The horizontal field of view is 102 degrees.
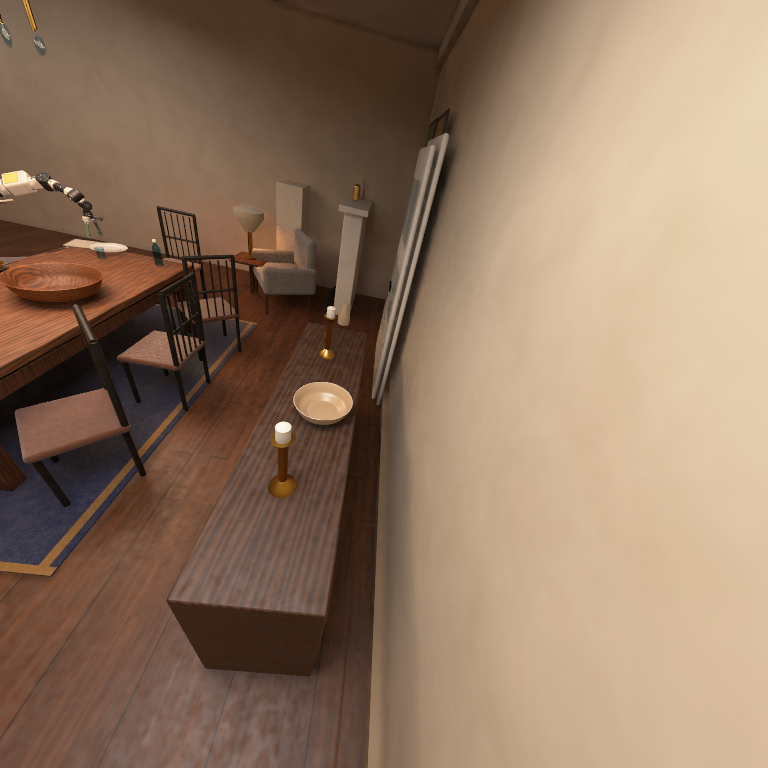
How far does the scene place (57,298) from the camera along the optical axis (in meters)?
2.12

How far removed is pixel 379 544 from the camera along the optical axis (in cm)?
195.8

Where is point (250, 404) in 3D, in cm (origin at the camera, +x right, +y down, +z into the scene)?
(-123.8, 19.0, 284.0)

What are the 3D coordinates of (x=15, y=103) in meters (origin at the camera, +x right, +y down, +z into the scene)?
(-4.959, -3.775, 4.121)

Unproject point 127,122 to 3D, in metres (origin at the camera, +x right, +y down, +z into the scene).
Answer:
(-3.529, -3.597, 4.212)

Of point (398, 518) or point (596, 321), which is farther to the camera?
point (398, 518)

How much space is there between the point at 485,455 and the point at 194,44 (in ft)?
19.22

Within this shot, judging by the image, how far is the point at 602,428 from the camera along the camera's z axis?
487 millimetres

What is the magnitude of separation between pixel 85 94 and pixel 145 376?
14.173 feet

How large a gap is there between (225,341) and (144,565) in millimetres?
2417

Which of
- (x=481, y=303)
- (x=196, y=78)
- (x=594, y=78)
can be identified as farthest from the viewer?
(x=196, y=78)

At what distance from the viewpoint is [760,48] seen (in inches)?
14.21

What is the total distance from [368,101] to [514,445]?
5.11m

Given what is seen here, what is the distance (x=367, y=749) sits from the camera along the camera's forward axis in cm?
129.2

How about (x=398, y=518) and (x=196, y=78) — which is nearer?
(x=398, y=518)

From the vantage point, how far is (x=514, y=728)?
562mm

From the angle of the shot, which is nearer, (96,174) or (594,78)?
(594,78)

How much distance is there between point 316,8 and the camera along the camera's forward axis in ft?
11.35

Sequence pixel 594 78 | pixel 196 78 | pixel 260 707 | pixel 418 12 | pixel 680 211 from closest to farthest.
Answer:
pixel 680 211
pixel 594 78
pixel 260 707
pixel 418 12
pixel 196 78

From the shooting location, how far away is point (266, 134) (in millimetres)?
4256

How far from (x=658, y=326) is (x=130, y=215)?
6.81 metres

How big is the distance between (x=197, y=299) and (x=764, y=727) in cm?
299.8

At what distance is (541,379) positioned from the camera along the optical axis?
0.67 m
